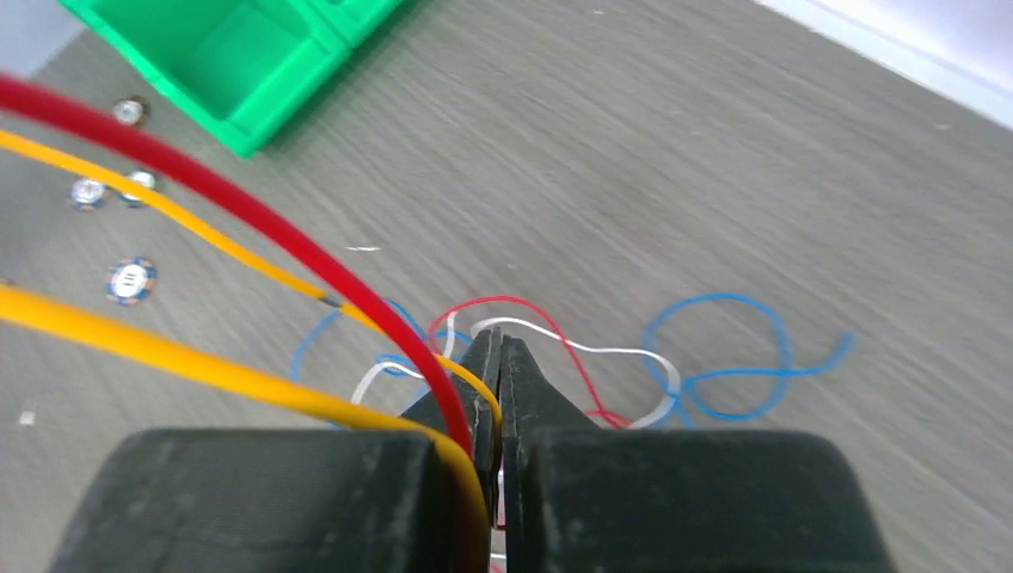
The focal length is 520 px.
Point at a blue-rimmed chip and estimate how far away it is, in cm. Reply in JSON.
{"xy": [132, 275], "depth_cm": 40.9}
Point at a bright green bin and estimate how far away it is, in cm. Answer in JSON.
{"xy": [237, 56], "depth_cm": 45.9}
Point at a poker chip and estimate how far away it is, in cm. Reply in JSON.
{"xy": [83, 193], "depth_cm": 44.8}
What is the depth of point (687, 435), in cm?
3.5
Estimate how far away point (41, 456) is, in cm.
37.9
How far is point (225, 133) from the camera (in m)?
0.38
